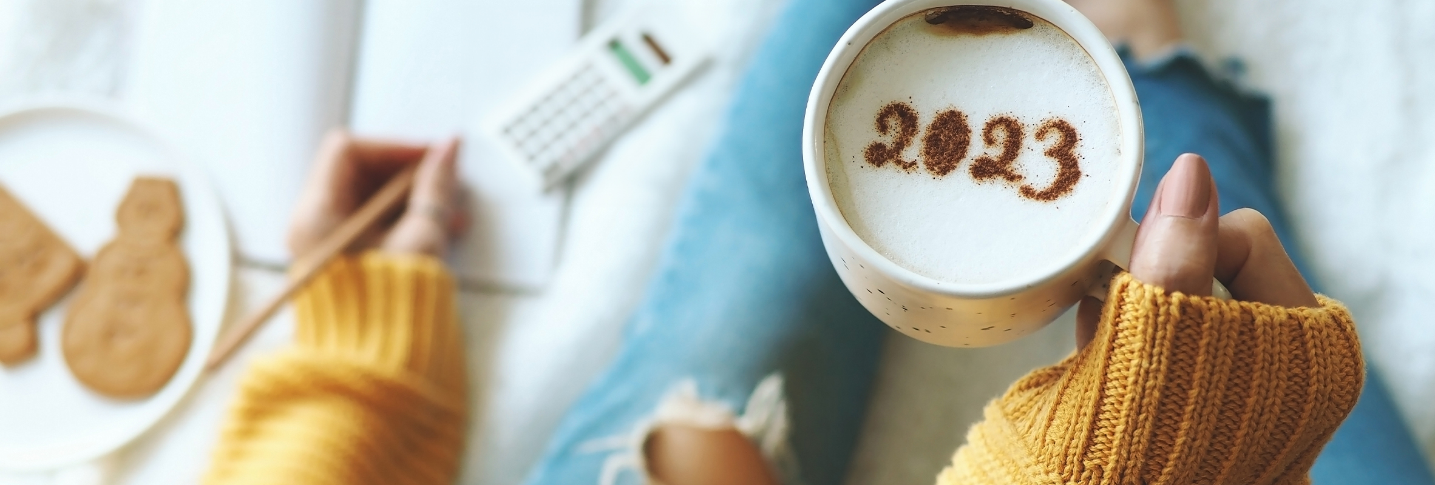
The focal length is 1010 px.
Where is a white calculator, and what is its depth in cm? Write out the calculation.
Location: (593, 94)
Endpoints: (507, 154), (682, 30)
Apparent span = sqrt((682 - 507)**2 + (154 - 30)**2) = 214 px
Actual span ~ 10.9 cm
Depth = focal length * actual span / apparent span = 1010 * 10.9 / 214 = 51.4 cm
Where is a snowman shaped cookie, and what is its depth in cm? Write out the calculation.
Location: (132, 300)
Endpoints: (112, 395), (161, 180)
Apparent span = sqrt((161 - 112)**2 + (395 - 180)**2) = 221 px
Actual span ~ 10.4 cm
Depth = focal length * actual span / apparent span = 1010 * 10.4 / 221 = 47.5 cm
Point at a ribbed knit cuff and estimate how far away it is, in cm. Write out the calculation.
Location: (382, 313)
Endpoints: (294, 300), (456, 326)
Apparent span = sqrt((456 - 294)**2 + (326 - 300)**2) = 164 px
Actual span ~ 7.8 cm
Depth = focal length * actual span / apparent span = 1010 * 7.8 / 164 = 48.0 cm
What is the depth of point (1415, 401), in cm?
41.6
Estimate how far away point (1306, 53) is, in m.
0.46
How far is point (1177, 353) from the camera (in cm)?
24.0
